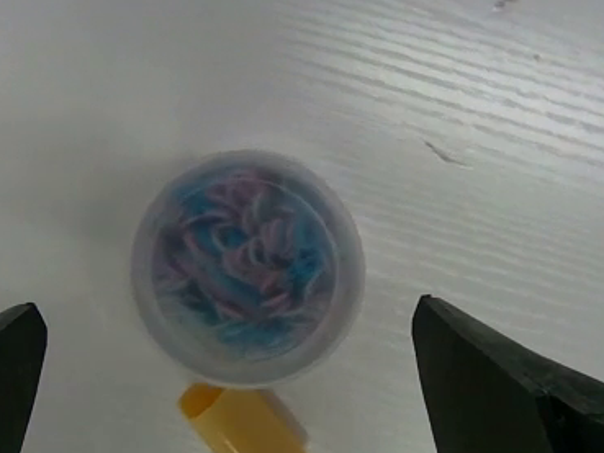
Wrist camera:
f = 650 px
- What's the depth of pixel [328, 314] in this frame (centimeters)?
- 16.5 cm
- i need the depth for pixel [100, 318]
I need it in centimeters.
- 21.3 cm
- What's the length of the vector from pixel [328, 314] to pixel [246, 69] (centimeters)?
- 8.6 cm
